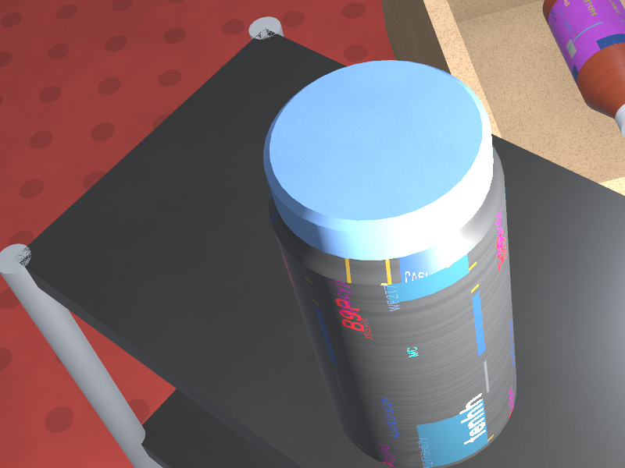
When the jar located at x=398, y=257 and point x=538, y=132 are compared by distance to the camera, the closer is the jar located at x=398, y=257.
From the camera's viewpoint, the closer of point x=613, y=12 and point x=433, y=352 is point x=433, y=352.
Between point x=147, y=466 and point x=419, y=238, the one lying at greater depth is point x=147, y=466.
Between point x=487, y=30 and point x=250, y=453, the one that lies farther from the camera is point x=487, y=30.
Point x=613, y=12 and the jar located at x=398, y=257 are 0.642 m apart.
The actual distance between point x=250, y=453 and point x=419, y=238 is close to 0.310 m.
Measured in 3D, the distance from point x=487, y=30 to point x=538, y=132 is 0.125 m.
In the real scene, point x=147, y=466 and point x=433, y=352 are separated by 0.317 m, point to point.
